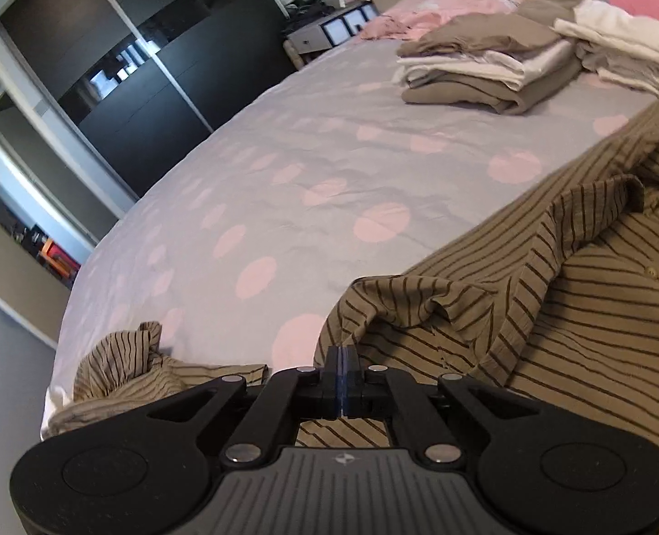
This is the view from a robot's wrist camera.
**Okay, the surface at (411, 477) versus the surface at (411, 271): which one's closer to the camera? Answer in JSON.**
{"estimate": "surface at (411, 477)"}

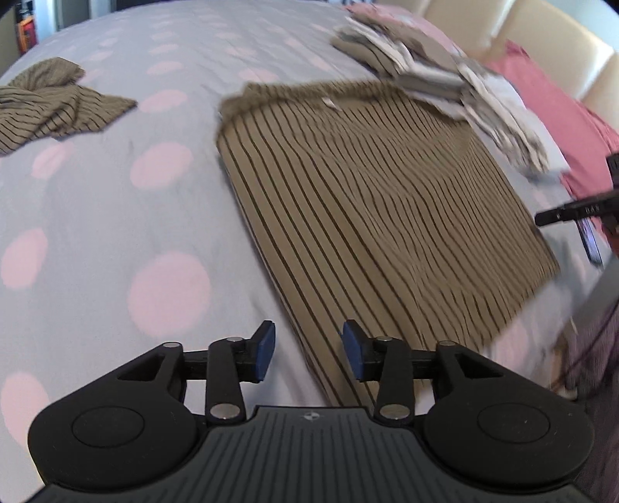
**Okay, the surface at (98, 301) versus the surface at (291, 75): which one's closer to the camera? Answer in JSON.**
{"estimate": "surface at (98, 301)"}

